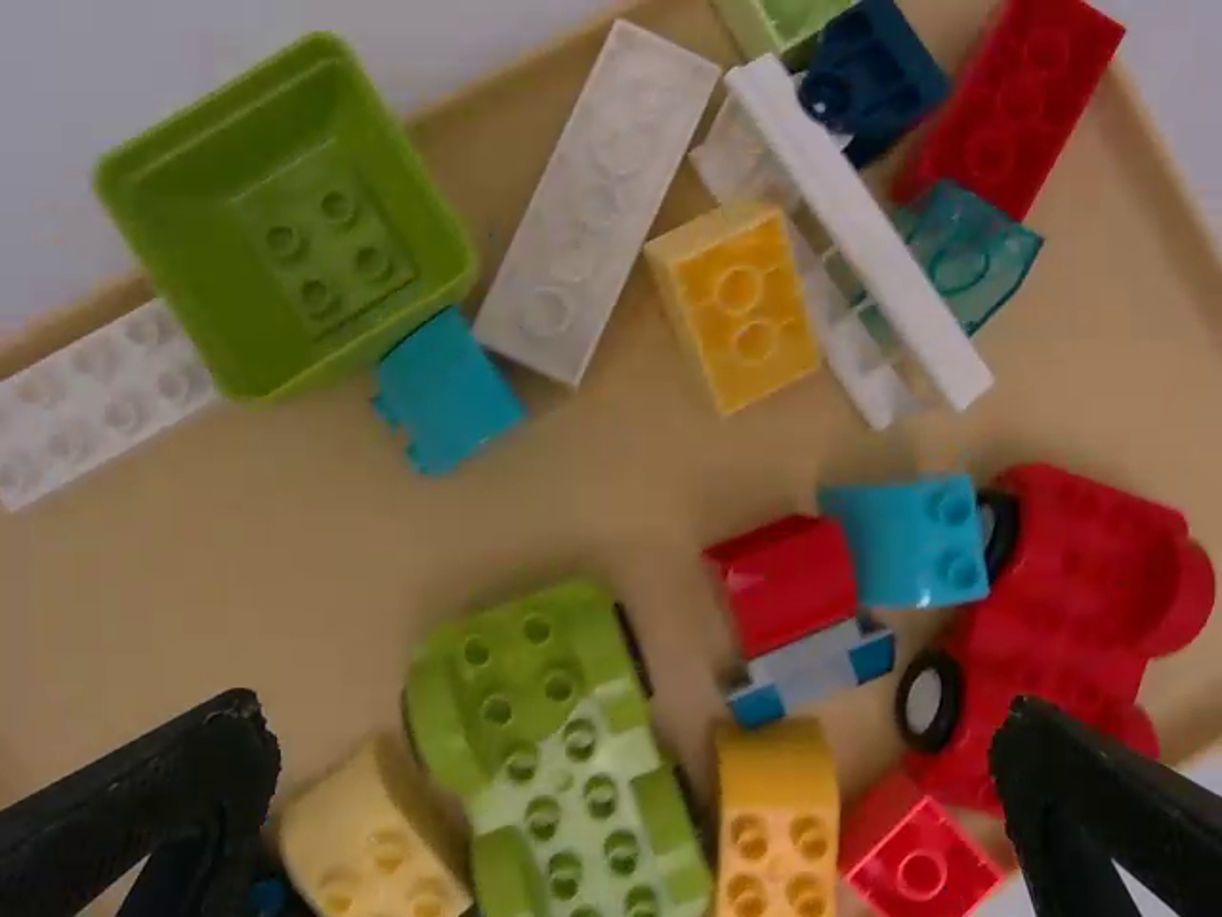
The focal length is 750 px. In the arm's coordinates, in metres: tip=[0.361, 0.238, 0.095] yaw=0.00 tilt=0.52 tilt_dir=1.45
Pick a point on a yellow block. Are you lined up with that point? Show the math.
Yellow block: pixel (722, 268)
Spot straight below the gripper: (605, 623)
Offset right in the image ≈ 0.029 m
Offset up in the image ≈ 0.088 m
Image right, in the arm's axes = (cos(yaw), sin(yaw)) = (cos(0.00), sin(0.00)) = (1.000, 0.000)
Image up, in the arm's axes = (-sin(yaw), cos(yaw)) = (0.000, 1.000)
Move = offset right × image right + offset up × image up = 0.029 × (1.000, 0.000) + 0.088 × (0.000, 1.000) = (0.029, 0.088) m
New position = tip + move = (0.361, 0.238) + (0.029, 0.088) = (0.390, 0.326) m
Distance to move = √(0.029² + 0.088²) = 0.093 m
Lined up (within 0.02 m)? 0.093 ≥ 0.02, so no
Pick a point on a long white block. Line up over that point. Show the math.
Long white block: pixel (799, 142)
Spot straight below the gripper: (605, 623)
Offset right in the image ≈ 0.045 m
Offset up in the image ≈ 0.115 m
Image right, in the arm's axes = (cos(yaw), sin(yaw)) = (cos(0.00), sin(0.00)) = (1.000, 0.000)
Image up, in the arm's axes = (-sin(yaw), cos(yaw)) = (0.000, 1.000)
Move = offset right × image right + offset up × image up = 0.045 × (1.000, 0.000) + 0.115 × (0.000, 1.000) = (0.045, 0.115) m
New position = tip + move = (0.361, 0.238) + (0.045, 0.115) = (0.406, 0.353) m
Distance to move = √(0.045² + 0.115²) = 0.123 m
Already lined up (within 0.02 m)? 0.123 ≥ 0.02, so no
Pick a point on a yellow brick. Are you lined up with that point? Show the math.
Yellow brick: pixel (367, 849)
Spot straight below the gripper: (605, 623)
Offset right in the image ≈ -0.062 m
Offset up in the image ≈ -0.060 m
Image right, in the arm's axes = (cos(yaw), sin(yaw)) = (cos(0.00), sin(0.00)) = (1.000, 0.000)
Image up, in the arm's axes = (-sin(yaw), cos(yaw)) = (0.000, 1.000)
Move = offset right × image right + offset up × image up = -0.062 × (1.000, 0.000) + (-0.060) × (0.000, 1.000) = (-0.062, -0.060) m
New position = tip + move = (0.361, 0.238) + (-0.062, -0.060) = (0.299, 0.178) m
Distance to move = √((-0.062)² + (-0.060)²) = 0.086 m
Lined up (within 0.02 m)? 0.086 ≥ 0.02, so no
